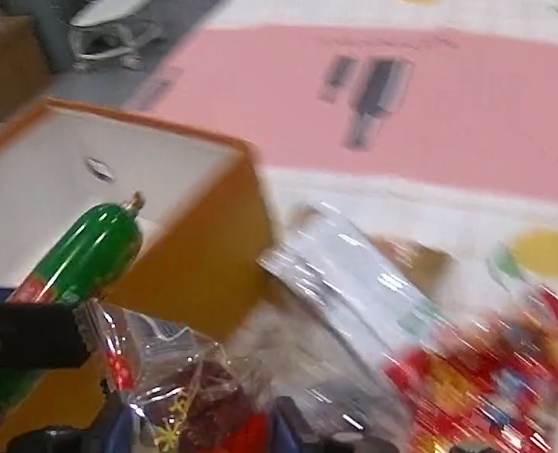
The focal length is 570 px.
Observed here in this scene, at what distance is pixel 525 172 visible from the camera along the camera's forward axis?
17.47 inches

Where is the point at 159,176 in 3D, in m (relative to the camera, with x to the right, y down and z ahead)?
(-0.087, -0.037, 0.416)

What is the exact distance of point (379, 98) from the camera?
55.9 cm

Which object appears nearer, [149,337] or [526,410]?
[149,337]

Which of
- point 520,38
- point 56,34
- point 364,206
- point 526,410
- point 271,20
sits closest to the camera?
point 526,410

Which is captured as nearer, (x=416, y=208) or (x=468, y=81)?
(x=416, y=208)

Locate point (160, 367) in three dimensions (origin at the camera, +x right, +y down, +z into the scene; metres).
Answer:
(-0.027, 0.033, 0.129)

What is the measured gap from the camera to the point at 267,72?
0.637 meters

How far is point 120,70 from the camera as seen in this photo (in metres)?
1.687

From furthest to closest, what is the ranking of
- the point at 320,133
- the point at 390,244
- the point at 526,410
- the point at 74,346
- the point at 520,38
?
the point at 520,38 → the point at 320,133 → the point at 390,244 → the point at 526,410 → the point at 74,346

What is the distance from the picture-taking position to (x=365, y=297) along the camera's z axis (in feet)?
1.131

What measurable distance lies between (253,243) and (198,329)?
6.3 centimetres

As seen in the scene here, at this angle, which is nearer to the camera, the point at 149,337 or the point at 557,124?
the point at 149,337

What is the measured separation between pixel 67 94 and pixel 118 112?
1.389m

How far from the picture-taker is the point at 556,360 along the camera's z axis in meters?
0.311

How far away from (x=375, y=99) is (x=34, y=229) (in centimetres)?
34.4

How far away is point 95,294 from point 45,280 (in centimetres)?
1.7

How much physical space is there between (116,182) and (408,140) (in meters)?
0.255

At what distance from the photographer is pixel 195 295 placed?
32.4 cm

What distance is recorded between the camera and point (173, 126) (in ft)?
1.200

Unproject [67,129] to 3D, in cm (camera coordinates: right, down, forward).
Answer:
(-17.4, -8.3, 45.1)

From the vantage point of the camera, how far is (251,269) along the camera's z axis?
0.364 meters

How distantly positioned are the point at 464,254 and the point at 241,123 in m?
0.270
